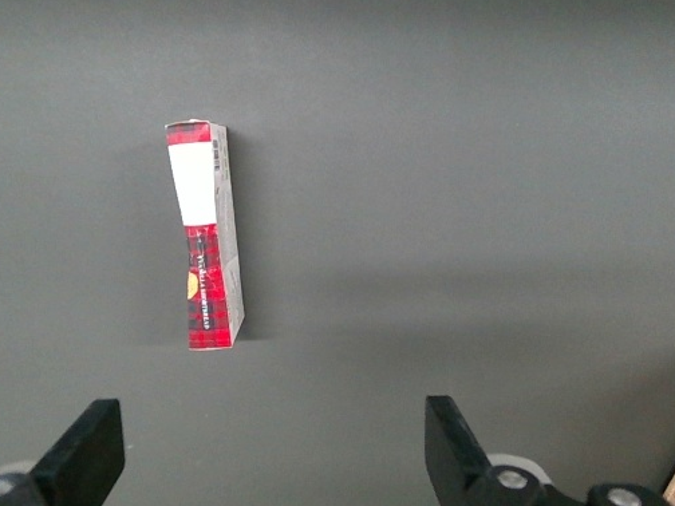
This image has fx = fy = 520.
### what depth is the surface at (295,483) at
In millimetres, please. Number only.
601

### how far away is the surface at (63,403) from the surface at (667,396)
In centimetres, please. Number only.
67.5

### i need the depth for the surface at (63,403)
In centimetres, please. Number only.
57.1

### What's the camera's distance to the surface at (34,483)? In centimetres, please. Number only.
9.8

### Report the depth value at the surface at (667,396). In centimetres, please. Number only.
60.2

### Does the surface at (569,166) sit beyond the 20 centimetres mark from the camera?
Yes

